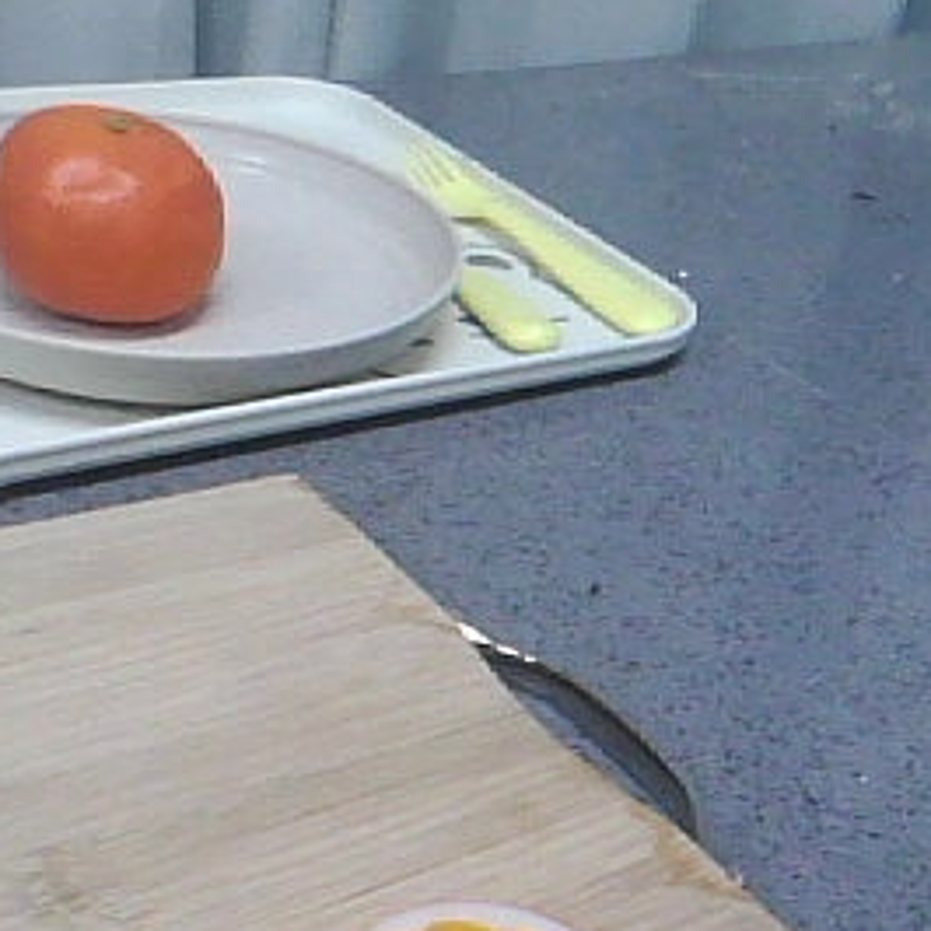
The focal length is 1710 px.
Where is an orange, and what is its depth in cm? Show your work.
Position in the image: (103, 211)
Endpoints: (103, 106), (103, 320)
Size in pixels = 320 - 106 = 214 px
Real size: about 6.4 cm
Distance = focal length * real size / size in pixels = 1710 * 6.4 / 214 = 51.1 cm
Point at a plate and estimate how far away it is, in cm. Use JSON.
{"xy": [344, 264], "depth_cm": 60.3}
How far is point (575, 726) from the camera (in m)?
0.40
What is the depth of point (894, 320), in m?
0.64
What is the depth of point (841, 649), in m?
0.45
